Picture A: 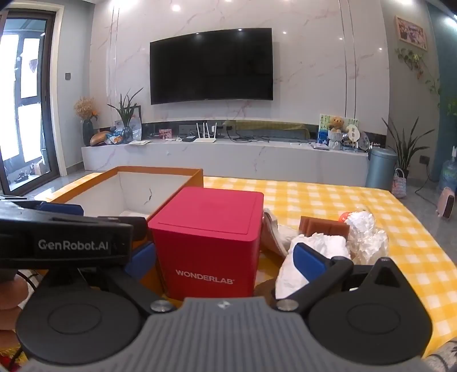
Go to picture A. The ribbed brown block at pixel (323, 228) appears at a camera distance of 1 ft.
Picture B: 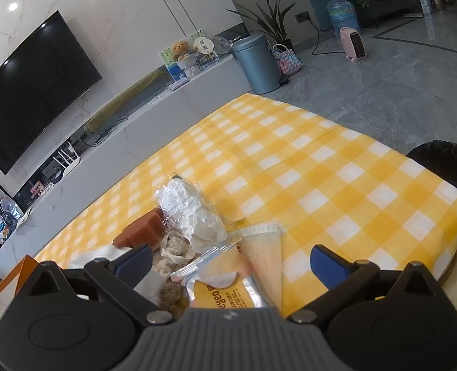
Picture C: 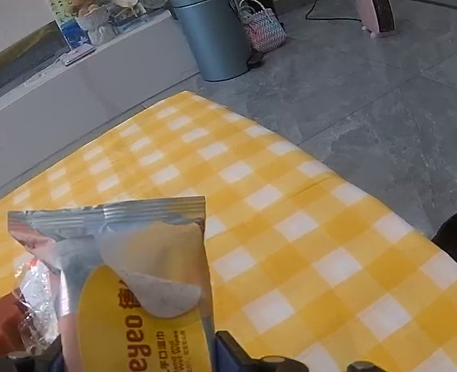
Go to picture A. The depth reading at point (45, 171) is 7 ft.
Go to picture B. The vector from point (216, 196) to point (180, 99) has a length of 5 ft.
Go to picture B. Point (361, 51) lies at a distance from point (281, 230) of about 6 ft.
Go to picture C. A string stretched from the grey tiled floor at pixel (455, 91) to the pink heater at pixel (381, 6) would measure 2 ft.
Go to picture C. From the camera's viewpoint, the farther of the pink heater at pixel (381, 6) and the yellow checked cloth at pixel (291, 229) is the pink heater.
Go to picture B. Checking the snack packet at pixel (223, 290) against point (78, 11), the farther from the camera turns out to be point (78, 11).
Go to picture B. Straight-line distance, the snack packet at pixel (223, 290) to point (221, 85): 6 ft.
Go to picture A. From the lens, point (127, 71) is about 6 ft away.
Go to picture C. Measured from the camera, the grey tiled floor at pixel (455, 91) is 4 ft away.
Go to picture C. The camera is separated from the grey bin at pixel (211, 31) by 5 ft.
